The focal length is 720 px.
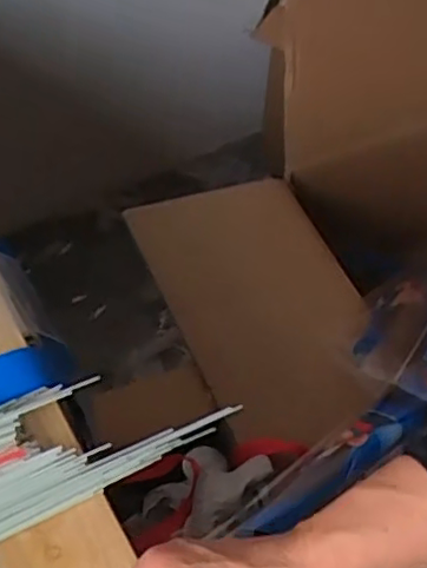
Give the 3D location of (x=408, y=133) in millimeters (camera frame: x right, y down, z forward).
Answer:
(246, -183, 1008)

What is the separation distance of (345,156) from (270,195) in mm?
172

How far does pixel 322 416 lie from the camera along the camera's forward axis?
2.345ft

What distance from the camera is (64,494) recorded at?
0.433m

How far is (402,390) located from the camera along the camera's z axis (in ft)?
2.315

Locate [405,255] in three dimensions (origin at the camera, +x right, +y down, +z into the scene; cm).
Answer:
(30.4, -3.7, 122.1)

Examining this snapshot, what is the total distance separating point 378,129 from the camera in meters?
0.984

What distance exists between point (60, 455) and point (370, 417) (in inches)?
14.16

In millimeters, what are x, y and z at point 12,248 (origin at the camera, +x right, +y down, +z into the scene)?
(-329, -56, 1173)

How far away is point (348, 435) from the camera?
2.216 feet

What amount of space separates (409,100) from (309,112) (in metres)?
0.128

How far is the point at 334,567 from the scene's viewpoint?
0.299m

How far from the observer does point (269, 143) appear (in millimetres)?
1317

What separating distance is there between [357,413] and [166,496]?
0.205m

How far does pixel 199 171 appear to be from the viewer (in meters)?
1.319

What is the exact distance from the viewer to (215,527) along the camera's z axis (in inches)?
23.15
